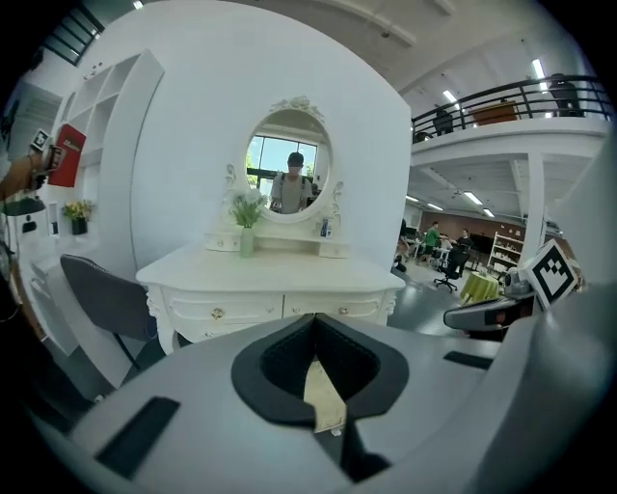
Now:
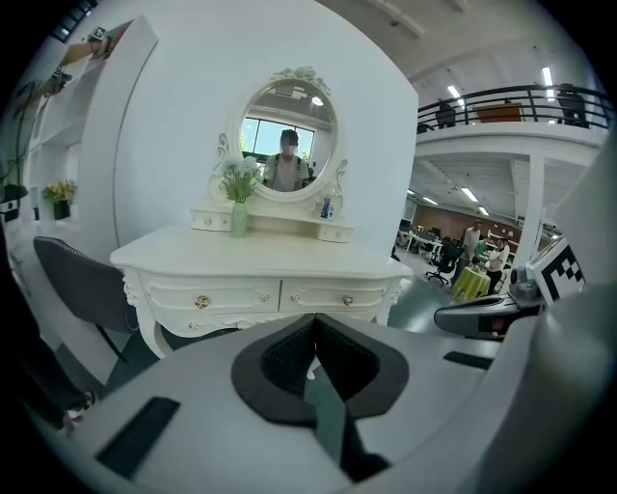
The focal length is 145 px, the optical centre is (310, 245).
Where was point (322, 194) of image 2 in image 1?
[321, 214]
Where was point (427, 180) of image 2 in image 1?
[430, 187]
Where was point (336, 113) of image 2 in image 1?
[331, 138]
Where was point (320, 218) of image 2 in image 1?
[320, 237]
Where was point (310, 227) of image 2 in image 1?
[311, 245]
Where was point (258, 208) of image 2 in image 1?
[264, 230]
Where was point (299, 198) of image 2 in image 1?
[300, 219]
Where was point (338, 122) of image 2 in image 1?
[333, 146]
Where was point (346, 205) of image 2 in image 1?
[344, 223]
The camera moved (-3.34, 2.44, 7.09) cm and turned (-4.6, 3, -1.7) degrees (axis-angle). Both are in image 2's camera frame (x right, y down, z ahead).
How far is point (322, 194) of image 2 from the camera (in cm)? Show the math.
In image 1: (321, 214)
Lens distortion: small
With the camera's turn undone = (321, 214) rotated by (4.6, -3, 1.7) degrees = (315, 202)
Parallax in y = 202 - 194 = 8 px, too small to triangulate
Depth by eye ≈ 70.3 cm
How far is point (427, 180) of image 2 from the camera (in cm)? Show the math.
In image 1: (430, 187)
Lens distortion: too large to triangulate
Depth by eye ≈ 375.1 cm
